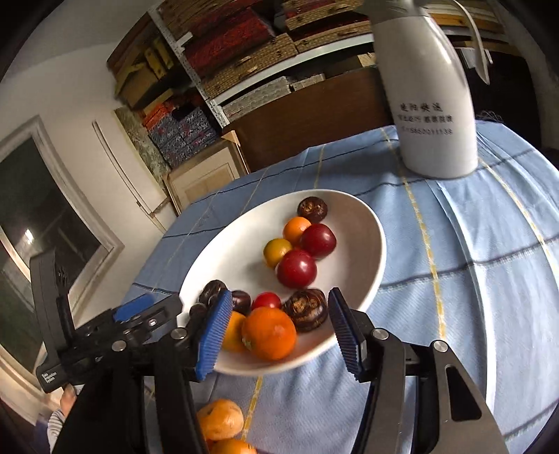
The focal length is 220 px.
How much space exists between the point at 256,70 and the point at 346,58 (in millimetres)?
454

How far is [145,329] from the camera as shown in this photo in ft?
0.428

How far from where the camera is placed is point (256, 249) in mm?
306

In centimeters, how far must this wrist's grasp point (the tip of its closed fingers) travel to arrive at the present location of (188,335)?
6.6

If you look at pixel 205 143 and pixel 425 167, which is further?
pixel 205 143

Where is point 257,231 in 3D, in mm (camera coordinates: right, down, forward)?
(-37, -11, 330)

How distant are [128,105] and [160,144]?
43.9 cm

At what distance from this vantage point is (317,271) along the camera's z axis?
0.228m

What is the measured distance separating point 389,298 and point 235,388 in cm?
16.8

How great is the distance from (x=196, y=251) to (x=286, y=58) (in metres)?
0.972

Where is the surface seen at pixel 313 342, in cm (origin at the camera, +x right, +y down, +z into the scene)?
(2.5, 8.1, 15.1)

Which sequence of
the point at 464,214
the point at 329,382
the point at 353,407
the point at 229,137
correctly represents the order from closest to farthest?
the point at 353,407
the point at 329,382
the point at 464,214
the point at 229,137

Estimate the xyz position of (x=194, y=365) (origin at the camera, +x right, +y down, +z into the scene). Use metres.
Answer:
(-0.031, 0.045, 0.062)

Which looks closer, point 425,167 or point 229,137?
point 425,167

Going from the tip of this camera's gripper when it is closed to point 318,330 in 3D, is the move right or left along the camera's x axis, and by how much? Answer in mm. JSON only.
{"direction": "right", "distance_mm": 29}

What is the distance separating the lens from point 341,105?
2.829 ft

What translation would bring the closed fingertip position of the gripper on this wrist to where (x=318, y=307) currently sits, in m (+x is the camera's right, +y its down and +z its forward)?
(0.029, 0.021, 0.040)

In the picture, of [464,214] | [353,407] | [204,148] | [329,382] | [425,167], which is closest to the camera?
[353,407]

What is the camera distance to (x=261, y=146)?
1.094 metres

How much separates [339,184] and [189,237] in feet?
1.148

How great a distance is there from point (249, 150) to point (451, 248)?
3.720 feet

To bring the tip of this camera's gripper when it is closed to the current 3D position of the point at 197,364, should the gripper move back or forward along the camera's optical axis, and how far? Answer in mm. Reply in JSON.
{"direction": "back", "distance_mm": 66}

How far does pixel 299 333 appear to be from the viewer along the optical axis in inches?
6.71

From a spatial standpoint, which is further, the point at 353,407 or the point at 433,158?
the point at 433,158

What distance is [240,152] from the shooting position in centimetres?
108.8

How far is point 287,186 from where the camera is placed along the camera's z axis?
1.412 ft

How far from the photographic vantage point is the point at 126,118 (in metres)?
1.067
